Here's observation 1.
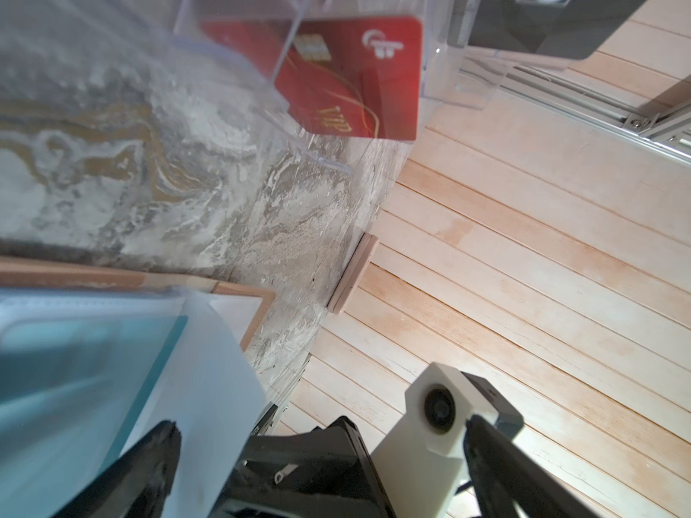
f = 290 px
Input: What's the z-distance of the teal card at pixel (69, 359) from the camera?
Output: 2.8in.
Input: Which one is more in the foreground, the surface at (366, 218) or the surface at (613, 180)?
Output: The surface at (366, 218).
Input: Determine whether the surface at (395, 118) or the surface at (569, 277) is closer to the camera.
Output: The surface at (395, 118).
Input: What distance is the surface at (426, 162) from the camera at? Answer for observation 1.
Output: 27.4in.
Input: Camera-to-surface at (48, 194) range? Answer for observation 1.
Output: 2.3in.
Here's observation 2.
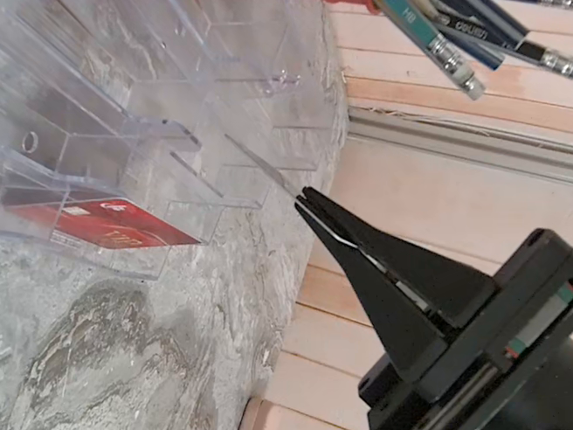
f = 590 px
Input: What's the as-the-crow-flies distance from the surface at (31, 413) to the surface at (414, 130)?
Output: 26.9in.
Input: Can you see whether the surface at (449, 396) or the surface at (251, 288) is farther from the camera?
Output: The surface at (251, 288).
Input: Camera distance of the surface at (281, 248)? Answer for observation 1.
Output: 7.9in.
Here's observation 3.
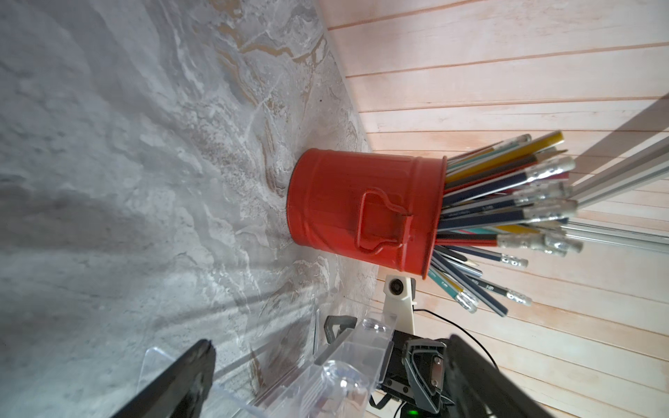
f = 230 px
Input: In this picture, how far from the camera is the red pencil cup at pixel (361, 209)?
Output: 6.5in.
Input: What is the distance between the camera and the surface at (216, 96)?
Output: 4.8in.
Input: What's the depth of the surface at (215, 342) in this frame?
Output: 5.9in.
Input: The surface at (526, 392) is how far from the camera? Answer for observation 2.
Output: 8.6in.
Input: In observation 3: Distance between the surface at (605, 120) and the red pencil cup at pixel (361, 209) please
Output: 15.1in.
